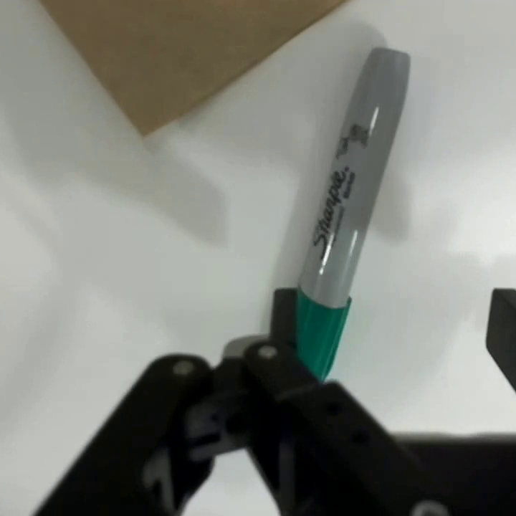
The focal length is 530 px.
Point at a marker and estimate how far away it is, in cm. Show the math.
Position in the image: (376, 102)
Endpoints: (320, 205), (370, 218)
Apparent span = sqrt((370 - 320)^2 + (218 - 205)^2) = 52 px
True span: about 1.9 cm
Distance = focal length * true span / apparent span = 530 * 1.9 / 52 = 19.4 cm
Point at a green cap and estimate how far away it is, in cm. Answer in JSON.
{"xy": [319, 319], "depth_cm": 20.4}
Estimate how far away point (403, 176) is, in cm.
20.1
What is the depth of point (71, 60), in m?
0.17
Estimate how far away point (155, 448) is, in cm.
9.0
